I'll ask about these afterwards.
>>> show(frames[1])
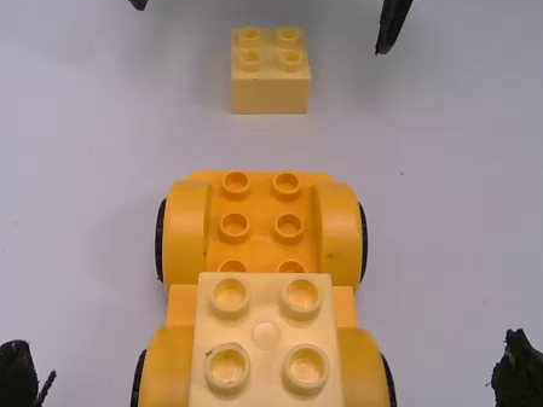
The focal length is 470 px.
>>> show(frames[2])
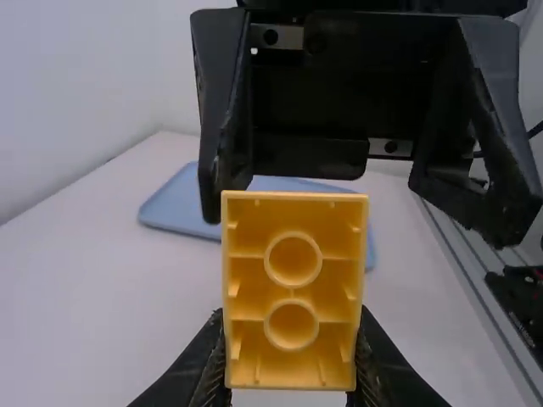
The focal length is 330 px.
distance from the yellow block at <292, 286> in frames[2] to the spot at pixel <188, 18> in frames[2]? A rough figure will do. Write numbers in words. Eighty-four centimetres.
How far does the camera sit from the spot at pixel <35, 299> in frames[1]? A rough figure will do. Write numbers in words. Fifteen centimetres.
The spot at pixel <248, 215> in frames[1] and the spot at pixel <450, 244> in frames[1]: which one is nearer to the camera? The spot at pixel <248, 215> in frames[1].
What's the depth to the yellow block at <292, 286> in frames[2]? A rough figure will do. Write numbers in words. Eight centimetres.
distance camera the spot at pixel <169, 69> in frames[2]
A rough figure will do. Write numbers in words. Eighty-one centimetres.
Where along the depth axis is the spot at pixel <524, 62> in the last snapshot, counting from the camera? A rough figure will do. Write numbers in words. Sixty-eight centimetres.
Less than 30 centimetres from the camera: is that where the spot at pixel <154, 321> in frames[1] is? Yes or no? Yes.
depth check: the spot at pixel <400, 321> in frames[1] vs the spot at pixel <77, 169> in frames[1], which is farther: The spot at pixel <77, 169> in frames[1].
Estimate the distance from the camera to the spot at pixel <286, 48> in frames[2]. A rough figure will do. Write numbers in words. Thirteen centimetres.
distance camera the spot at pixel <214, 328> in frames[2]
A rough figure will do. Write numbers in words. Eight centimetres.
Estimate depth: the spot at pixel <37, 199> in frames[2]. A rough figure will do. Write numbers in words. Fifty-three centimetres.
